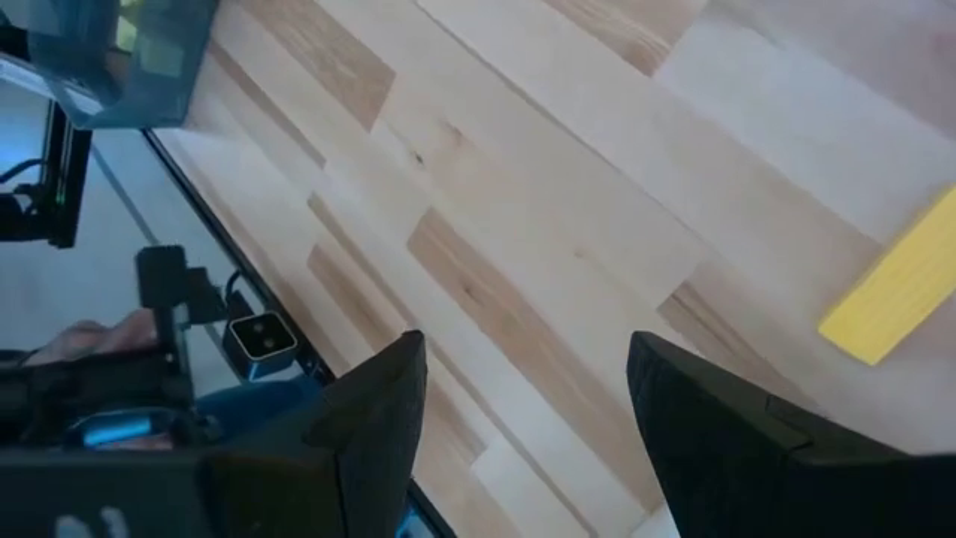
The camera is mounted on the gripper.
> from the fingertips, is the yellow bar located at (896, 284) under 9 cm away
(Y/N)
N
